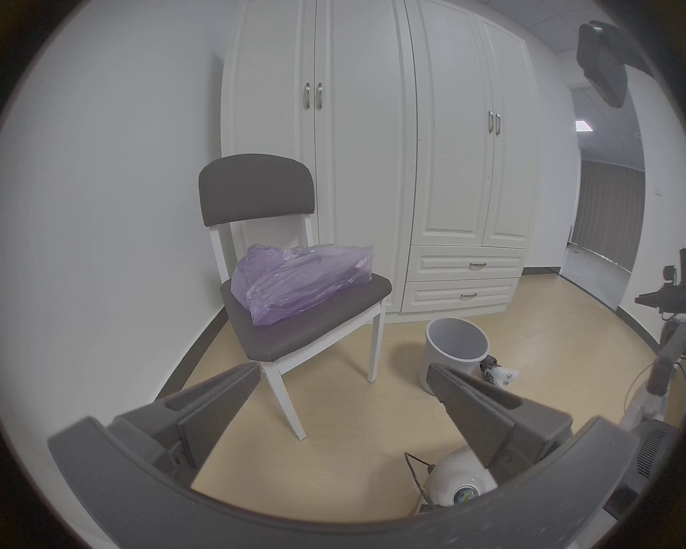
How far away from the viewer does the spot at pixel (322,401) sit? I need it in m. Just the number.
0.586

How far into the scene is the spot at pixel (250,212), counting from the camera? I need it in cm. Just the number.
51.2

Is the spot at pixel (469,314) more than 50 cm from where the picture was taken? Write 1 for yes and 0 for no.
1

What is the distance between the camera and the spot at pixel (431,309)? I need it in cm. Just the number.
94.2

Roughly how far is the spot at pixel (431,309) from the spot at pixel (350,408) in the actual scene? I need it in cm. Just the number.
65.7

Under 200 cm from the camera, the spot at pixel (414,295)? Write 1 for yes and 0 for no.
1

